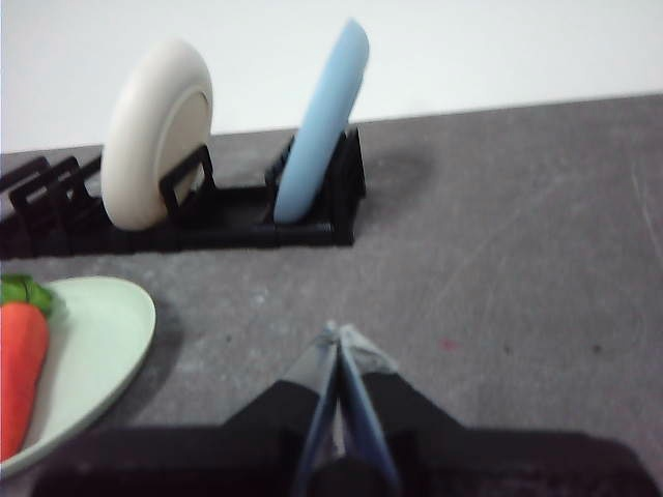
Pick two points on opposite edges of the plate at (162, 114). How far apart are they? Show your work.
Actual span ~ 17.0 cm
Edge pixels: (109, 217), (198, 53)
Span in pixels = sqrt((198 - 109)**2 + (217 - 53)**2) = 187 px
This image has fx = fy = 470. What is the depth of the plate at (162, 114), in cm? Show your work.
Distance from the camera = focal length * actual span / span in pixels = 470 * 17.0 / 187 = 42.7 cm
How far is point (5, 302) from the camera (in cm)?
35.9
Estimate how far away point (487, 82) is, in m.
0.709
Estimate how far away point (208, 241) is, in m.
0.464
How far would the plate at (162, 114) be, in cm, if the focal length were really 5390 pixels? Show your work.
Distance from the camera = focal length * actual span / span in pixels = 5390 * 17.0 / 187 = 490.0 cm
